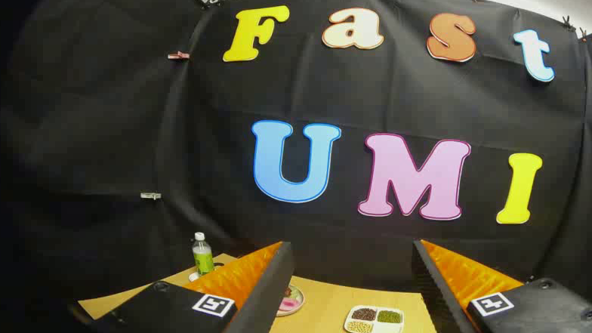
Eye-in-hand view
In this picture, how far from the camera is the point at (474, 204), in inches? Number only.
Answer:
24.5
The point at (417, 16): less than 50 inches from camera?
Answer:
yep
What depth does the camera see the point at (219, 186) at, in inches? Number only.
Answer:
38.6
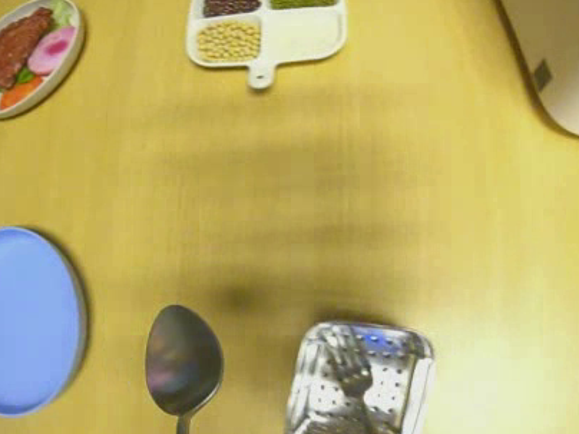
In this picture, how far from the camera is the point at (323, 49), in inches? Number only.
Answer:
15.7
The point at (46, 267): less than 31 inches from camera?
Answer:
yep
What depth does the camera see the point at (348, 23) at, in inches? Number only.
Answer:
16.1
